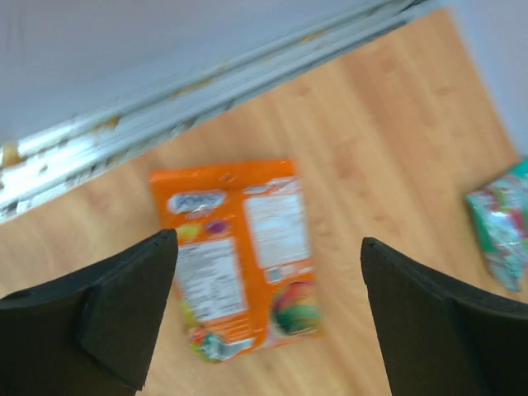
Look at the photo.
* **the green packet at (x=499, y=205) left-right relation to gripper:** right
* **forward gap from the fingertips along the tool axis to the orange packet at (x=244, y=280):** 4.2 cm
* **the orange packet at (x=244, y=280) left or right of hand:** left
